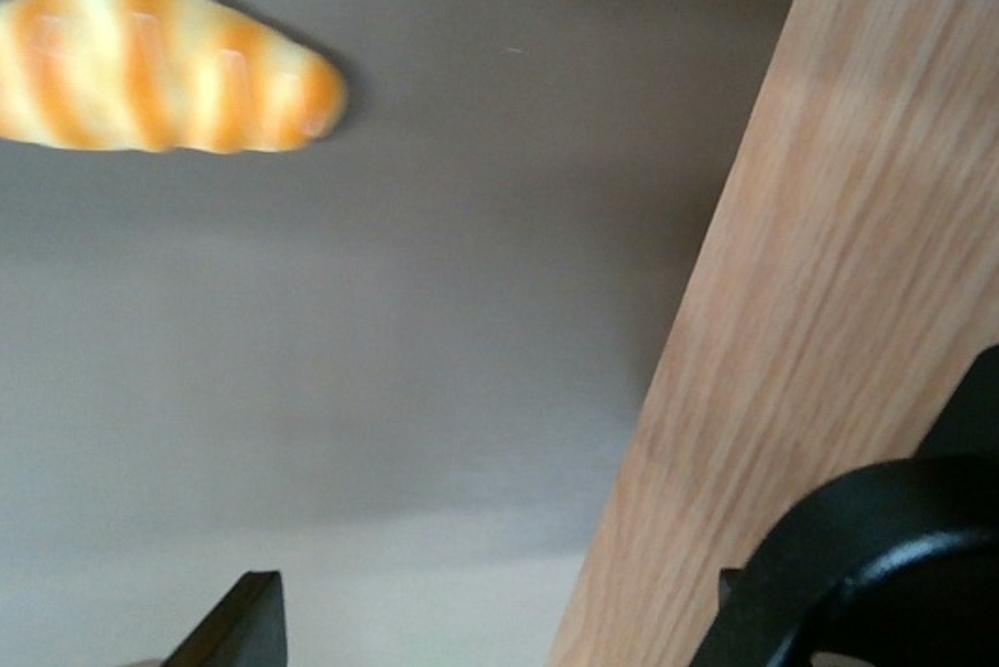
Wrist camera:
Work out how far left or right the croissant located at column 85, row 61 is from the claw. In centimeters, please. Left: 14.3 cm.
If we only count the gripper's forward direction, how far is the croissant from the fingertips? In centimeters, please. Approx. 10.3 cm.
